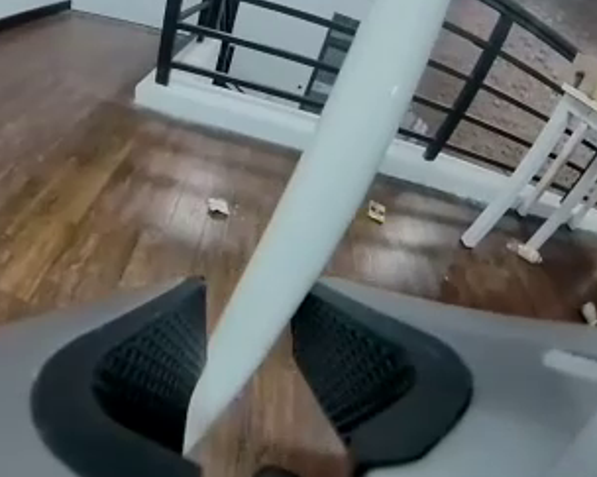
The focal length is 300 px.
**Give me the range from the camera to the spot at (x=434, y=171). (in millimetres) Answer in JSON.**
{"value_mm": 1548}

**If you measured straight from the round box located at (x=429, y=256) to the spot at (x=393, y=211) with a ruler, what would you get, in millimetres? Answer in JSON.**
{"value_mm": null}

